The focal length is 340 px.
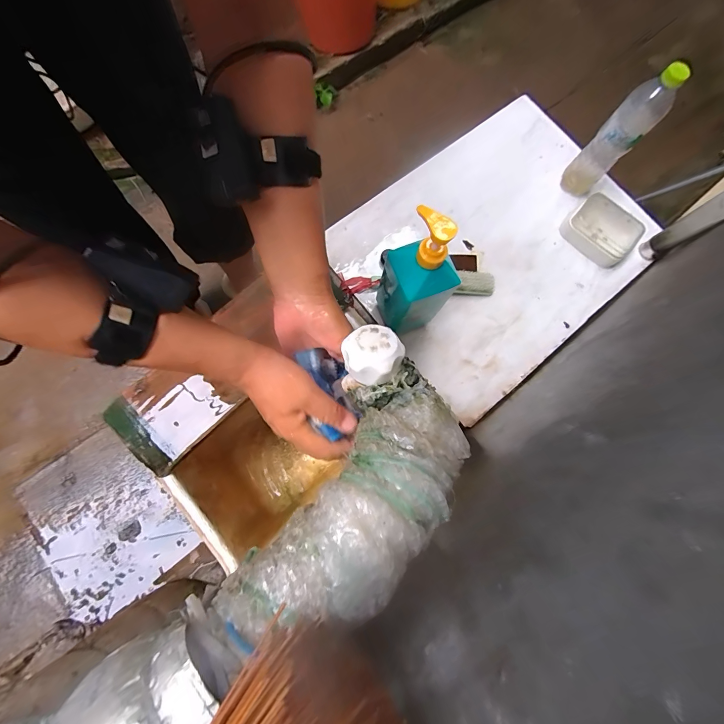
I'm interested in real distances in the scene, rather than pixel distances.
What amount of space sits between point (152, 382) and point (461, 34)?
5.766ft

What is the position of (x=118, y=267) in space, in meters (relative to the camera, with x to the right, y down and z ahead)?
(-0.177, -0.069, 0.248)

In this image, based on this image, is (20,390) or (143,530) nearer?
(143,530)

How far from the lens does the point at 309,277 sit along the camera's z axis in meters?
0.33

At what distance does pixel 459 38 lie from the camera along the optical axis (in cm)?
138.5

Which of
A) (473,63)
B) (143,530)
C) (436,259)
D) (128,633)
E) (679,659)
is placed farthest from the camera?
(473,63)

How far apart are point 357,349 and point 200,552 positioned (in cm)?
91.8

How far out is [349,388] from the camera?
30.3 cm

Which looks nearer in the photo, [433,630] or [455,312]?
[433,630]

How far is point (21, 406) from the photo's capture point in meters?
1.02

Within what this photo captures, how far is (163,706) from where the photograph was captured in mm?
162

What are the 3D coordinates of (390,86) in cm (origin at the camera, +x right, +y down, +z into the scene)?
(10.2, -100.4, 124.6)

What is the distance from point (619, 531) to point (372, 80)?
1.56m

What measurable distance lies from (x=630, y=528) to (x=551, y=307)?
1.913ft

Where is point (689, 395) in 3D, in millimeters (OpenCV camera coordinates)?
(214, 22, 223)

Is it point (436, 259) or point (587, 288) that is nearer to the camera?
point (436, 259)

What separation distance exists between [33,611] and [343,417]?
1.08 metres

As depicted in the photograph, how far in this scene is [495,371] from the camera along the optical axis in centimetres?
62.8

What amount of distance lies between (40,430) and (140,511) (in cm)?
43.7

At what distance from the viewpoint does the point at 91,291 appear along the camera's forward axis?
24.9cm

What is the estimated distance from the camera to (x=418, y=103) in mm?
1269

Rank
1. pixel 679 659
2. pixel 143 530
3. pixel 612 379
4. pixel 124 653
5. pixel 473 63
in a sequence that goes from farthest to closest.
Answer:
pixel 473 63 > pixel 143 530 > pixel 612 379 > pixel 124 653 > pixel 679 659

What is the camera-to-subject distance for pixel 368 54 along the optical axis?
47.33 inches
